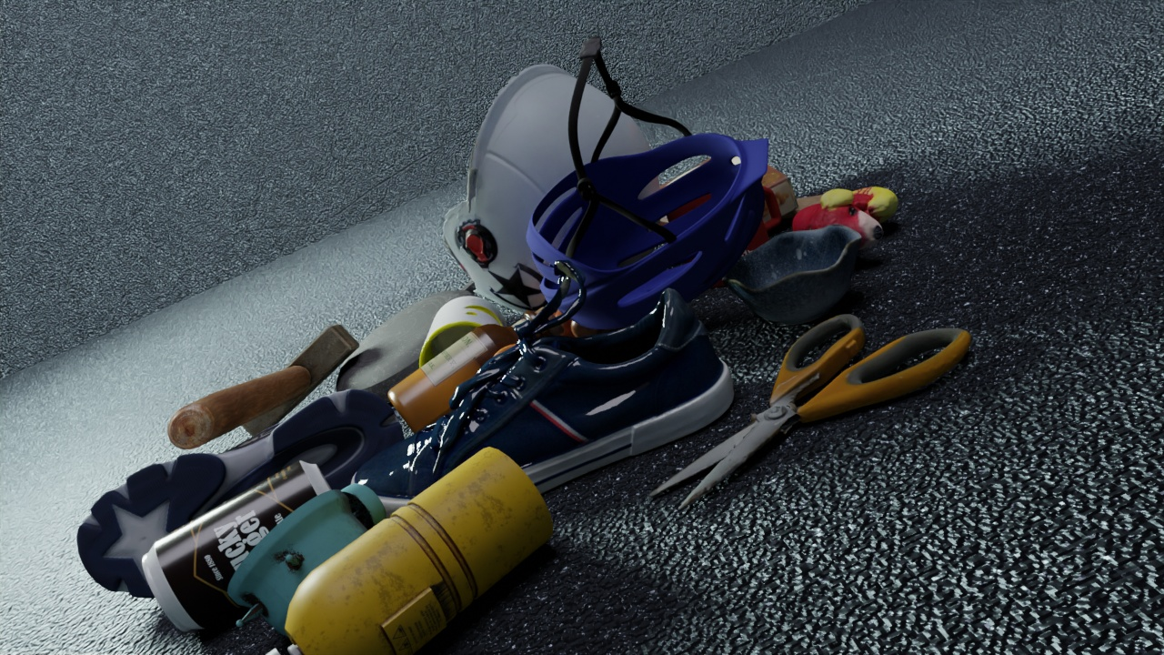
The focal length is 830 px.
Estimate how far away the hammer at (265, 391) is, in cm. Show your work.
Opposite edges: (174, 445), (358, 344)
Real size across the view ≈ 20.7 cm
Apparent size = √((358 − 174)² + (445 − 344)²) = 210 px
Depth = focal length × real size ÷ apparent size = 830 × 20.7 ÷ 210 = 81.8 cm
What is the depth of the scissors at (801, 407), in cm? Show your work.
Opposite edges: (650, 494), (969, 334)
Real size across the view ≈ 23.5 cm
Apparent size = √((969 − 650)² + (494 − 334)²) = 357 px
Depth = focal length × real size ÷ apparent size = 830 × 23.5 ÷ 357 = 54.6 cm
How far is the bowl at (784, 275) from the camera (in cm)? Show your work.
Opposite edges: (725, 277), (853, 277)
Real size across the view ≈ 10.3 cm
Apparent size = 853 − 725 = 128 px
Depth = focal length × real size ÷ apparent size = 830 × 10.3 ÷ 128 = 66.8 cm
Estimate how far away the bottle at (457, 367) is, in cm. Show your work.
Opposite edges: (399, 415), (514, 333)
Real size across the view ≈ 12.3 cm
Apparent size = √((514 − 399)² + (415 − 333)²) = 141 px
Depth = focal length × real size ÷ apparent size = 830 × 12.3 ÷ 141 = 72.4 cm
